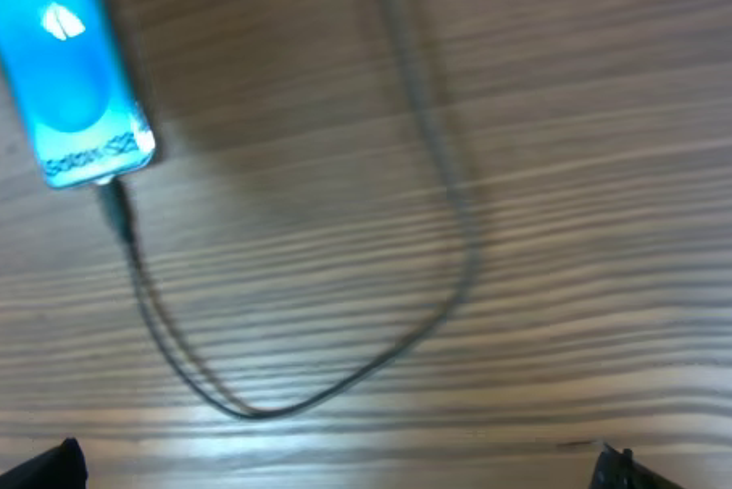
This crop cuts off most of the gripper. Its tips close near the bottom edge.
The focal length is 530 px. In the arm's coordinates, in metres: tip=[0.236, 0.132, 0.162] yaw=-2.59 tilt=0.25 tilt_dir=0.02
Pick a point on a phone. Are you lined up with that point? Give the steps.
Phone: pixel (91, 136)
Spot straight below the gripper: (415, 251)
Gap right in the picture ~ -0.170 m
Gap up in the picture ~ 0.053 m
Picture right, in the arm's axes = (cos(yaw), sin(yaw)) = (cos(-2.59), sin(-2.59)) = (-0.852, -0.524)
Picture up, in the arm's axes = (-sin(yaw), cos(yaw)) = (0.524, -0.852)
Move = gap right * picture right + gap up * picture up = -0.170 * (-0.852, -0.524) + 0.053 * (0.524, -0.852) = (0.173, 0.044) m
New position = tip + move = (0.236, 0.132) + (0.173, 0.044) = (0.409, 0.176) m
Length of the move = sqrt(0.173**2 + 0.044**2) = 0.179 m
Lined up (within 0.02 m)? 0.179 >= 0.02, so no
